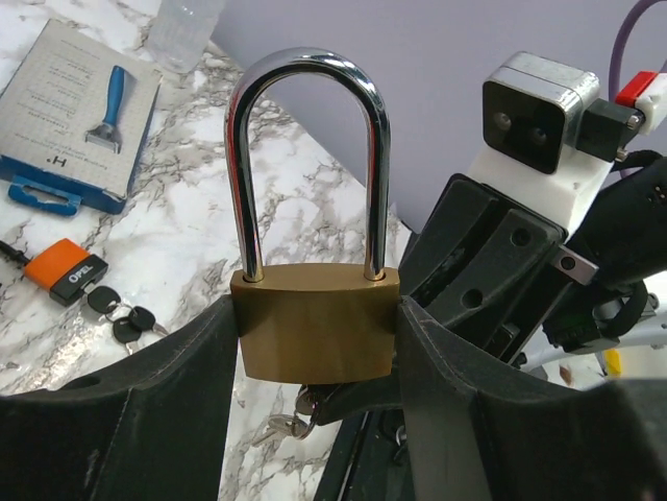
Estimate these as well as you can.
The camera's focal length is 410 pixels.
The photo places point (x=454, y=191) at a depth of 19.0 cm.
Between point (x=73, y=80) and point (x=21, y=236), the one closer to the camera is point (x=21, y=236).
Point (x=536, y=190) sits 18.9 cm from the camera.
